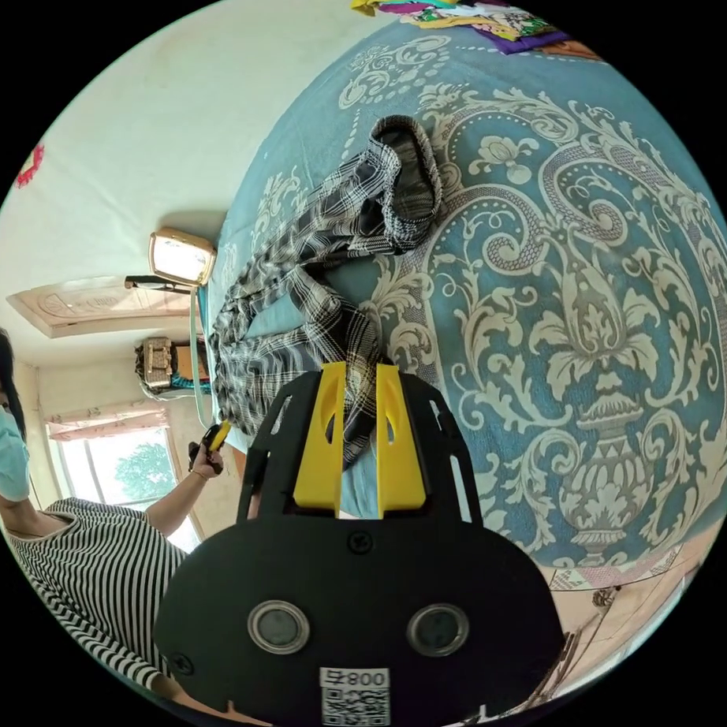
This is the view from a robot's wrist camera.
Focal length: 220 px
Which of the spot at pixel x=203, y=229 and the spot at pixel x=441, y=474 is at the greater distance from the camera?
The spot at pixel x=203, y=229
Depth check: is the spot at pixel x=283, y=295 in front of the spot at pixel x=515, y=273 from the camera's point of view? Answer yes or no.
No
Estimate the distance that separates the spot at pixel x=283, y=295 and the spot at pixel x=497, y=240. I need it in millimeters.
337 millimeters
So how far away from us is the spot at pixel x=497, y=240 in this picture? I need it in millimeters.
129 millimeters
i need the depth for the spot at pixel x=474, y=404
I need it in millimeters.
150 millimeters
So how far away from us is the spot at pixel x=517, y=397 in this picture? I need it in millimeters.
127 millimeters
